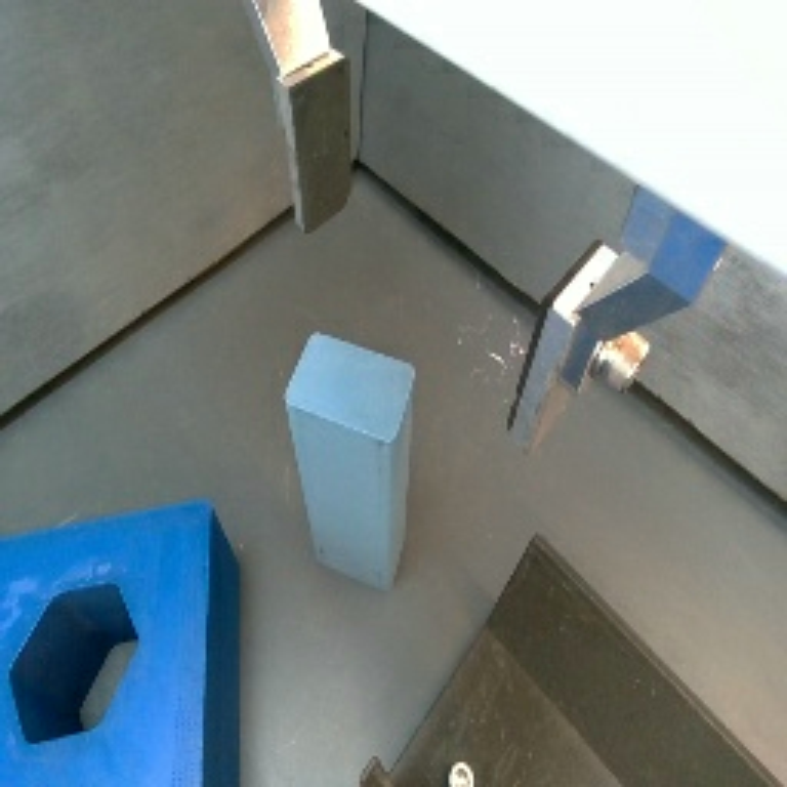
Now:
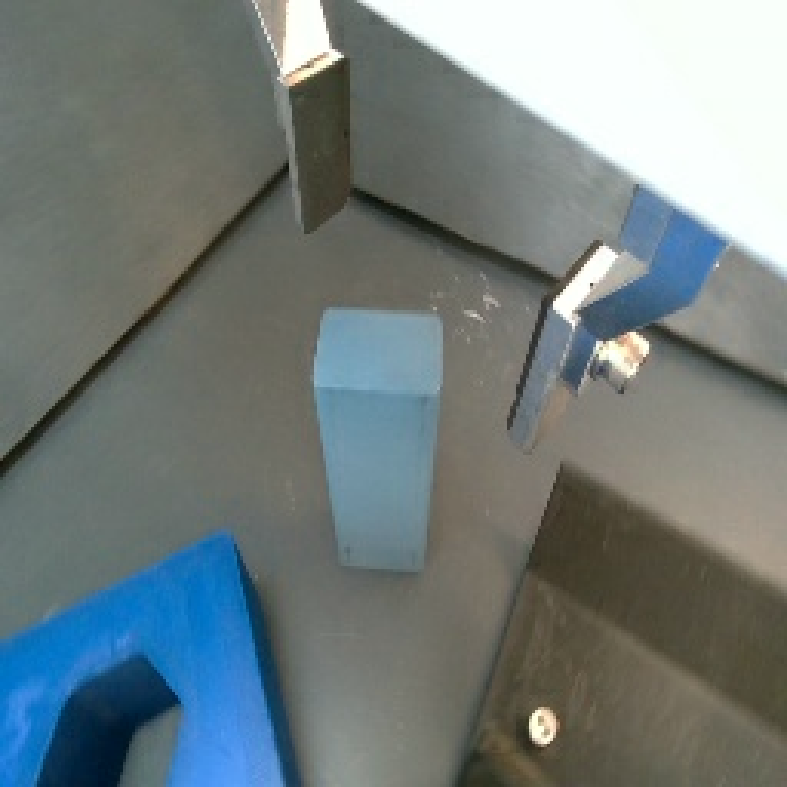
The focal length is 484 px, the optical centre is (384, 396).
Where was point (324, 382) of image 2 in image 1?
[294, 401]
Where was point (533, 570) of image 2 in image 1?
[491, 628]
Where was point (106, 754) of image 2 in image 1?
[82, 656]
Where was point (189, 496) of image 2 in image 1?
[199, 454]
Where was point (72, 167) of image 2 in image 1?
[152, 133]
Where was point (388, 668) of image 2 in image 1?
[337, 671]
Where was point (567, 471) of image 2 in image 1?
[538, 544]
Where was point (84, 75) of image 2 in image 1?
[175, 52]
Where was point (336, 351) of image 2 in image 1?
[313, 376]
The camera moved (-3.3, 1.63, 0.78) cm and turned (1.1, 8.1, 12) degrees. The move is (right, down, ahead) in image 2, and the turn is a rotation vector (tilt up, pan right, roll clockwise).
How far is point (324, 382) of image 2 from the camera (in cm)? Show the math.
Same point in image 1: (294, 401)
Lens distortion: small
With the camera's turn undone = (294, 401) rotated by (-1.1, -8.1, -12) degrees = (225, 437)
Shift in x = 225 - 324 = -99 px
Pixels from centre = 225 - 384 = -159 px
Depth = (focal length × move right - pixels from centre × move ahead) / shift = (484 × (-3.3) - (-159) × 0.78) / (-99) = (-1597.2 - (-124.02)) / (-99) = -1473.18 / (-99) = 14.9 cm
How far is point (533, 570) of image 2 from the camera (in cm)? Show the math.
Same point in image 1: (491, 628)
Lens distortion: small, but non-square pixels can throw off triangulation
Depth by eye ≈ 21.7 cm
